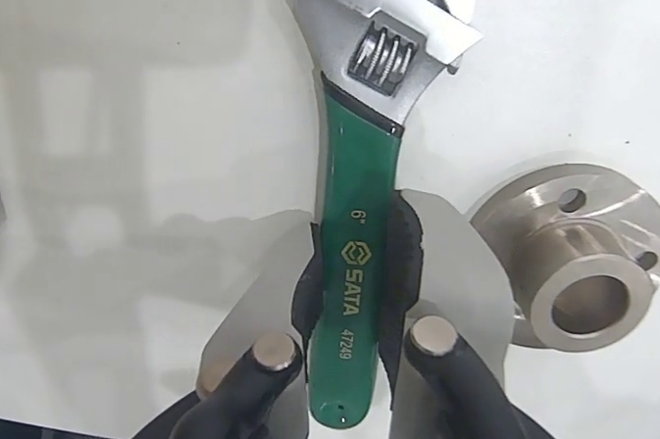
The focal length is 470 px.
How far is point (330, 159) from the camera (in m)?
0.11
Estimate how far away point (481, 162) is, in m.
0.12
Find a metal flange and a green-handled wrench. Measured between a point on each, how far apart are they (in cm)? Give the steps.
Metal flange: pixel (580, 240), depth ~ 11.2 cm
Green-handled wrench: pixel (380, 39), depth ~ 9.8 cm
Difference across the image ~ 6.5 cm
Depth difference = 11.2 - 9.8 = 1.4 cm
Straight-line distance = sqrt(difference across the image**2 + depth difference**2) = sqrt(6.5**2 + 1.4**2) = 6.6 cm
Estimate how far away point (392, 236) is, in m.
0.11
